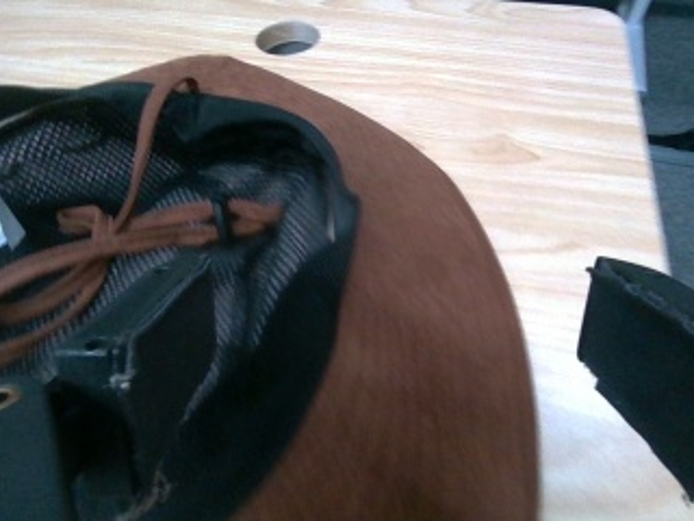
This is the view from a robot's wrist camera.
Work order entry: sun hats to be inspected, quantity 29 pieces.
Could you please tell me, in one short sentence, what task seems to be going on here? The gripper seems to be reaching to pick up a brown hat from a table.
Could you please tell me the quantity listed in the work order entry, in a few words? 29 pieces
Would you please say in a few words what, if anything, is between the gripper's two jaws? The brim of a brown hat
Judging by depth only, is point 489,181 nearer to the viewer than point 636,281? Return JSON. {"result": false}
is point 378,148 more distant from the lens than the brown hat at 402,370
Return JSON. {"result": true}
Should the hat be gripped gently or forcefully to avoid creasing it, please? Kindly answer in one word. Gently
